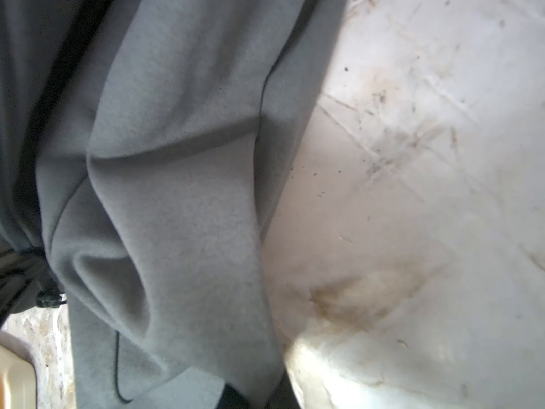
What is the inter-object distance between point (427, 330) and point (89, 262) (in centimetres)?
14.0

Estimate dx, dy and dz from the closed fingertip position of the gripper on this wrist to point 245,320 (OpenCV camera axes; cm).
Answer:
(-0.2, -1.2, -1.5)

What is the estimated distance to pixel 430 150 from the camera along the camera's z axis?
0.308 ft

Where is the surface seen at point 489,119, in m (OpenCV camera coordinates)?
(0.077, -0.029, 0.088)

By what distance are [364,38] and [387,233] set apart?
7.8 cm

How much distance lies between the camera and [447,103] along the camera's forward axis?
92 mm

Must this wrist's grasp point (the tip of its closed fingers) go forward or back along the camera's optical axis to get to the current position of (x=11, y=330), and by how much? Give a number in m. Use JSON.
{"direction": "forward", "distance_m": 0.129}

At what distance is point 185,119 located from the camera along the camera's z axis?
3.61 inches

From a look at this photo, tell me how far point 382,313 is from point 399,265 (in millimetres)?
21

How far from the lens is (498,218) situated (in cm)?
8.7

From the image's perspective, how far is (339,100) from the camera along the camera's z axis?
10.4 centimetres

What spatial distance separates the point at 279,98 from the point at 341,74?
2.9 cm

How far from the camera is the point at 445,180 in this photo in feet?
0.30

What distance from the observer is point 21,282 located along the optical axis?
118mm

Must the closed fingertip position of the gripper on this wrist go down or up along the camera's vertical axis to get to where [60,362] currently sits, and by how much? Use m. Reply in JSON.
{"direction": "down", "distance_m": 0.082}

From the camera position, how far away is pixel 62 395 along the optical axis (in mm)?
192

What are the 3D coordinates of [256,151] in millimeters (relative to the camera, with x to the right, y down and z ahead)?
(-8, -23, 108)

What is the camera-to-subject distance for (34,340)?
0.680 feet

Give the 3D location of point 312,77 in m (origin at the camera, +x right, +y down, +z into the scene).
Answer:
(0.017, -0.054, 0.104)

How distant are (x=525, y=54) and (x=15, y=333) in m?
0.41

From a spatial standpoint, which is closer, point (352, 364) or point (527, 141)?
point (527, 141)

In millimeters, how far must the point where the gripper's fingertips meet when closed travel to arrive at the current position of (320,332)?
34

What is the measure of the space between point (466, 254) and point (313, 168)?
65 millimetres
